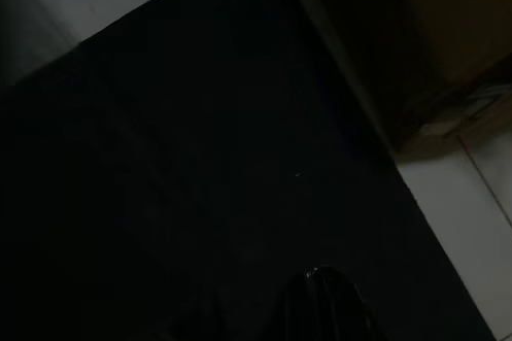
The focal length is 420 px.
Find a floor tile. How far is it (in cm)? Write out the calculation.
Location: (498, 272)
Edges: (447, 253), (505, 218)
Apparent size = sqrt((505 - 447)**2 + (253 - 218)**2) = 68 px
Actual size ~ 10.6 cm
Distance = focal length * actual size / apparent size = 420 * 10.6 / 68 = 65.5 cm
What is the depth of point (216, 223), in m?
0.61
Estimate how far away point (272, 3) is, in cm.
62.0
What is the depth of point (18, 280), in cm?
59.2
